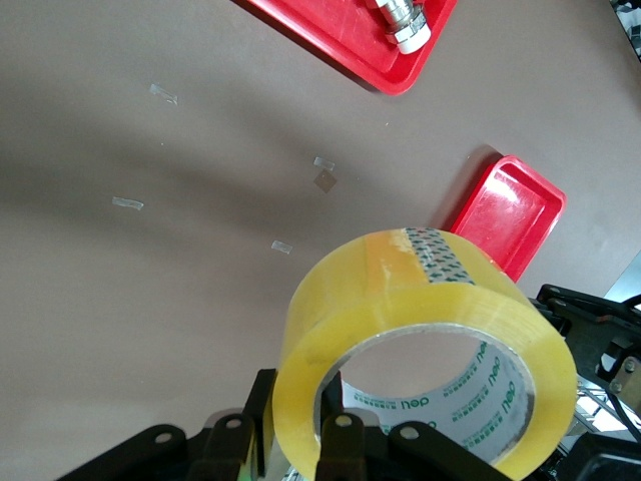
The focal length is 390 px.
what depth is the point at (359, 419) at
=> roughly 119 mm
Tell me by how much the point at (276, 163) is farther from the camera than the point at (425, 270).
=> roughly 373 mm
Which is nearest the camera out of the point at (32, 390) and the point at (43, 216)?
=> the point at (43, 216)
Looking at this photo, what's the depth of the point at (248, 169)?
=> roughly 485 mm
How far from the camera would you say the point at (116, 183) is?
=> roughly 424 mm
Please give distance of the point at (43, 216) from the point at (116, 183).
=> roughly 80 mm
